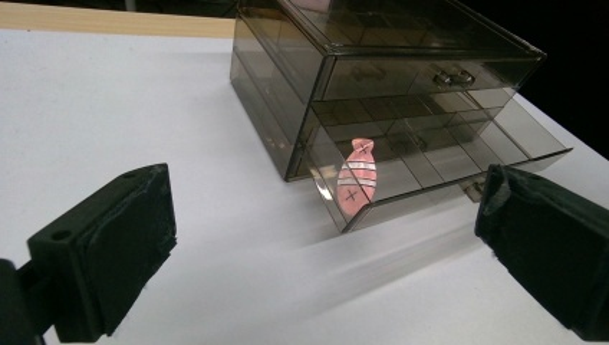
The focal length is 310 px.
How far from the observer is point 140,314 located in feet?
0.499

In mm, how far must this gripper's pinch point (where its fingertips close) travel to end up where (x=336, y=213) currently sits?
67

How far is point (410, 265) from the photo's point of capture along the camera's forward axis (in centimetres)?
21.4

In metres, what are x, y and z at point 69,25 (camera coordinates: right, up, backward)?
(-0.236, 0.148, -0.310)

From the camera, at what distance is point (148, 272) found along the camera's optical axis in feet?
0.254

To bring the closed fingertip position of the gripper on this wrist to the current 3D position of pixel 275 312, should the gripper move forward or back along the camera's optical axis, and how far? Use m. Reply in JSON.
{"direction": "forward", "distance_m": 0.056}

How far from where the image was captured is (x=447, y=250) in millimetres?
231

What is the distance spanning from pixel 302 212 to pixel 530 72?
24.5 centimetres

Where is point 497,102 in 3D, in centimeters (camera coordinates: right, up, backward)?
(18.3, 6.7, -29.5)

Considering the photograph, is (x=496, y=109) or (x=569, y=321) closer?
(x=569, y=321)

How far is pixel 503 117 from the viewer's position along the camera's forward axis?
304 millimetres

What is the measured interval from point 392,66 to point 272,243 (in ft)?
0.439

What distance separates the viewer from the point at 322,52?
0.540 ft

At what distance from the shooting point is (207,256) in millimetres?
181

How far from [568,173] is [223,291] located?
1.310 feet

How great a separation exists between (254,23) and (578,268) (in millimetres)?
231

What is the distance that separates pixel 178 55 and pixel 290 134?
178 mm

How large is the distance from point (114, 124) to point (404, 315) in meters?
0.239

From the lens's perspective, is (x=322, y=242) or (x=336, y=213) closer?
(x=336, y=213)

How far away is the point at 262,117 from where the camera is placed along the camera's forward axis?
0.808ft

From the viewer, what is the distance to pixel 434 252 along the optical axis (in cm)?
22.7

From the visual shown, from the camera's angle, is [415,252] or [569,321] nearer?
[569,321]

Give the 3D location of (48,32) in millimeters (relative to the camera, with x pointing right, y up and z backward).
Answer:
(-232, 127, -280)

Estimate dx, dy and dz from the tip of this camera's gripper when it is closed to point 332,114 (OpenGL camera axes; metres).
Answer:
(0.008, 0.045, -0.086)

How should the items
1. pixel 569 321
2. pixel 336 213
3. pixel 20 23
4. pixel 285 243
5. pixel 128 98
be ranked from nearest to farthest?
pixel 569 321 < pixel 336 213 < pixel 285 243 < pixel 128 98 < pixel 20 23

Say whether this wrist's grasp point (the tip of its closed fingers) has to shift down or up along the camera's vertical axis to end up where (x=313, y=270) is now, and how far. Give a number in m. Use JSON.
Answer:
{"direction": "down", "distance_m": 0.053}

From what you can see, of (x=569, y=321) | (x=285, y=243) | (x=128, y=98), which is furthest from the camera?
(x=128, y=98)
